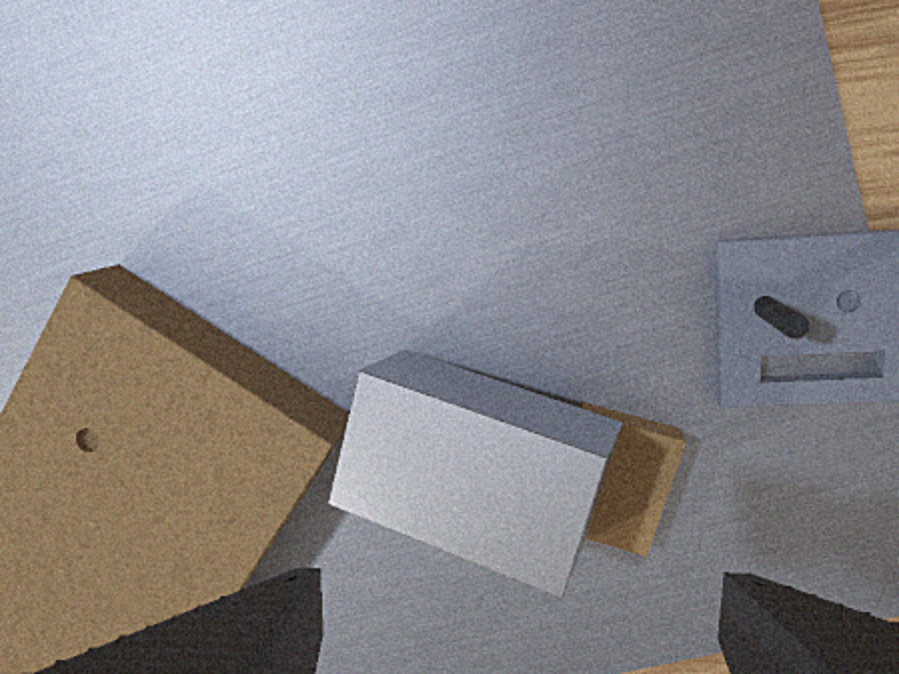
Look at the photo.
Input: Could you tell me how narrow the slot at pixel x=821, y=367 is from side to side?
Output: 11 mm
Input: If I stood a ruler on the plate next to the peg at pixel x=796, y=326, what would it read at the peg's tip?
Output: 39 mm
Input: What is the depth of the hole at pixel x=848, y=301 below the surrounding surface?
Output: 4 mm
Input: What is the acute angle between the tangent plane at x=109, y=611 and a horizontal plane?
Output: 0 degrees
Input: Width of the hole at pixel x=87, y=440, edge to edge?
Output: 10 mm
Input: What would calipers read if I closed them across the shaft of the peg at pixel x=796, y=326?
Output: 9 mm
